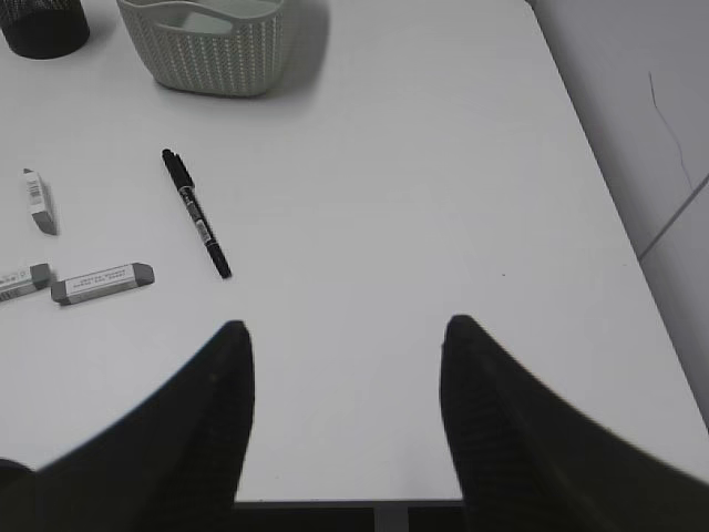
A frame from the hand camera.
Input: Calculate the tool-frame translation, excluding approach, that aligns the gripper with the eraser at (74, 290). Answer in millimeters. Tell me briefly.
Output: Shift 183mm to the left and 108mm down.
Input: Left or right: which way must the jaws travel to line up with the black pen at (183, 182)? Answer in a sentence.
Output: Relative to the gripper, the black pen at (183, 182) is on the left.
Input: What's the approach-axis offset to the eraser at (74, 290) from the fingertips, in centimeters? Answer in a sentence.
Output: For the fingertips to be even with the eraser at (74, 290), the arm must advance 22.9cm.
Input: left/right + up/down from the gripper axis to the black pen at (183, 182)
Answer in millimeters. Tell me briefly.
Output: Move the gripper 129mm to the left and 63mm down.
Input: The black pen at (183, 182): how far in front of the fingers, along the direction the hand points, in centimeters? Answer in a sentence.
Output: Only counting the approach direction, the black pen at (183, 182) is forward of the fingertip plane by 32.5cm.
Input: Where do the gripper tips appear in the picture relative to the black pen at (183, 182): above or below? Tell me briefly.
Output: In the picture, the gripper tips are below the black pen at (183, 182).
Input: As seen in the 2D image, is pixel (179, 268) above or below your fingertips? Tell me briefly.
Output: Pixel (179, 268) appears above the fingertips in the 2D image.
